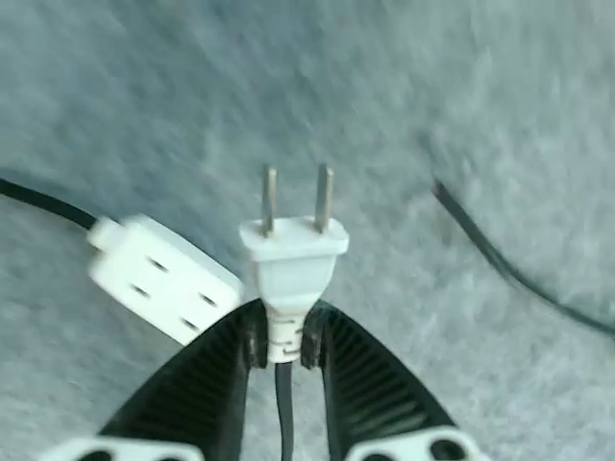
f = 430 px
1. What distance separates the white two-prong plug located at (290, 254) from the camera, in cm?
10.9 centimetres
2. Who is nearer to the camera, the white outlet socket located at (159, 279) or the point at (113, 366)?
the white outlet socket located at (159, 279)
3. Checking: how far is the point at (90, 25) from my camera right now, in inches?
6.1 inches
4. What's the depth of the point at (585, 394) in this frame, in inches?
8.2 inches
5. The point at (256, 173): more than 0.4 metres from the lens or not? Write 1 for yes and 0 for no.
0
